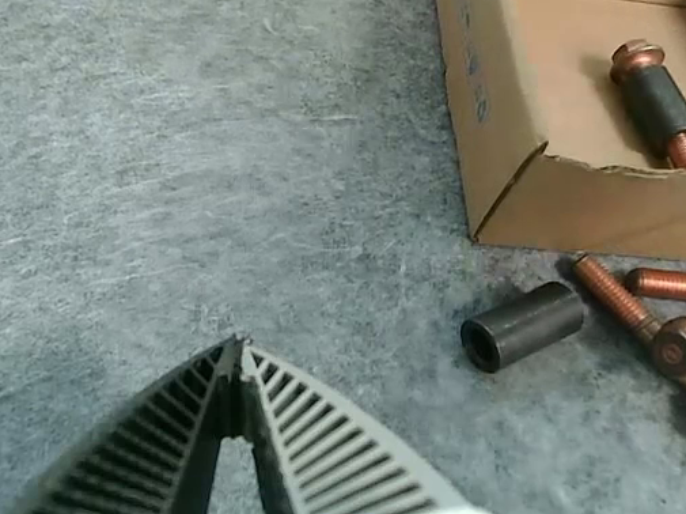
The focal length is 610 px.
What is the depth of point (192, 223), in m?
0.21
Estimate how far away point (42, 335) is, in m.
0.19
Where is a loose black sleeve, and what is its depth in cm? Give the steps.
Location: (522, 325)
Edge pixels: (467, 353), (580, 296)
Span in pixels = sqrt((580 - 467)^2 + (353 - 296)^2) = 127 px
True span ≈ 3.9 cm
Depth = focal length * true span / span in pixels = 610 * 3.9 / 127 = 18.7 cm
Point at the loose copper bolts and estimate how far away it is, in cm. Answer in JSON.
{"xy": [614, 294], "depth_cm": 20.3}
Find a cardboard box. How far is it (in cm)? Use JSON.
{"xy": [482, 110], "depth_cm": 21.5}
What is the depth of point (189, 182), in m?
0.22
